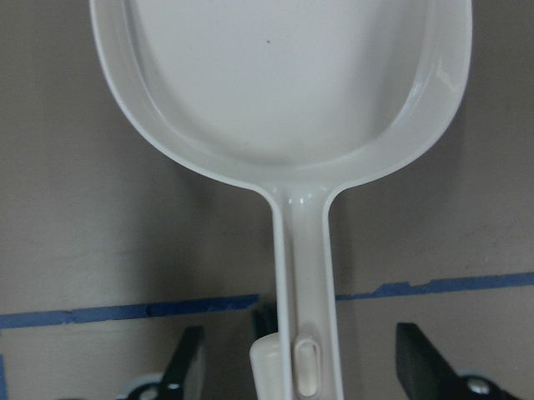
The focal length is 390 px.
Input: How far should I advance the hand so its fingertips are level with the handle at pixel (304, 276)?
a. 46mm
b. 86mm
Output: a. 46mm
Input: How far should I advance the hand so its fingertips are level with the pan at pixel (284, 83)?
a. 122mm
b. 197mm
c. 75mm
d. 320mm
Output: a. 122mm
